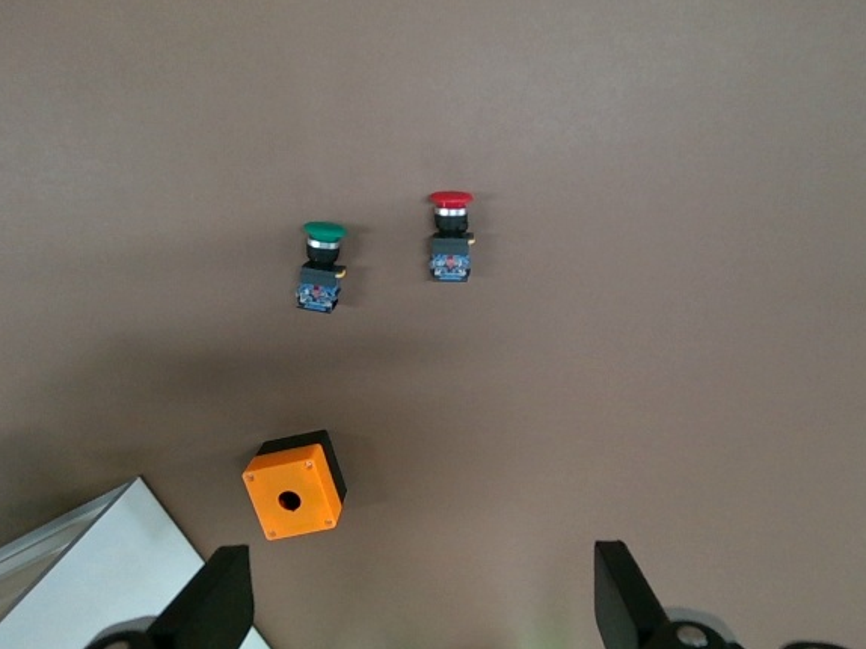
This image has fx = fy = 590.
(1) I need to center on the green-capped button near 319,231. Shift left or right?
Solution: Left
(2) How far does the red-capped button near 450,201 lie from the point of view of this shot? No need to be exact.
Solution: 20 in
(3) How far should the end effector advance along its axis to be level with the green-capped button near 319,231? No need to be exact.
Solution: 15 in
